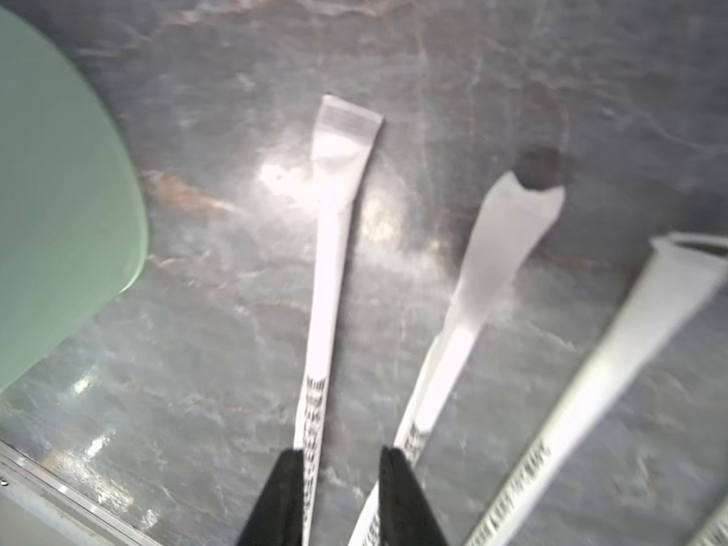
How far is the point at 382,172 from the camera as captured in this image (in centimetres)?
10.4

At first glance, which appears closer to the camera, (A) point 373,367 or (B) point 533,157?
(B) point 533,157

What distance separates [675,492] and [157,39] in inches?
6.99

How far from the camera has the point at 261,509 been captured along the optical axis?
0.256ft

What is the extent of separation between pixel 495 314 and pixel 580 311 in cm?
1.9

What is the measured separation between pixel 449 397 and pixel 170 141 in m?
0.109

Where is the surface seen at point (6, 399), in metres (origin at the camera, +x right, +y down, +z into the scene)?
(-0.242, 0.079, 0.286)

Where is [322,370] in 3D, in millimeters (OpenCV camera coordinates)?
(-14, 29, 145)

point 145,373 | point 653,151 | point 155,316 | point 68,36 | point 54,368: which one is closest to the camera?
point 653,151

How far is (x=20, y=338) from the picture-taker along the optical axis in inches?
4.43

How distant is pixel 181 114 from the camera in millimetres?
114

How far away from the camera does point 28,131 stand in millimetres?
104

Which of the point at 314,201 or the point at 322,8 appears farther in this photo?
the point at 314,201

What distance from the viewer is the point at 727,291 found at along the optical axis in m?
0.095

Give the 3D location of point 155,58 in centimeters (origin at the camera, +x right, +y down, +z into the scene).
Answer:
(-5.5, -5.3, 10.7)

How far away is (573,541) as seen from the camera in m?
0.155

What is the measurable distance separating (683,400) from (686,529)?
1.86 inches

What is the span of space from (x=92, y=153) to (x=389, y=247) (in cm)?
8.9

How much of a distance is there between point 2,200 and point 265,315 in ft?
0.257

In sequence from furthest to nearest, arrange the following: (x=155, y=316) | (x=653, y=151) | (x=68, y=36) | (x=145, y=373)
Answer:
(x=145, y=373) → (x=155, y=316) → (x=68, y=36) → (x=653, y=151)

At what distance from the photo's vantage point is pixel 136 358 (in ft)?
0.634

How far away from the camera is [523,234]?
0.097 metres

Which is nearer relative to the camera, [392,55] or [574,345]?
[392,55]
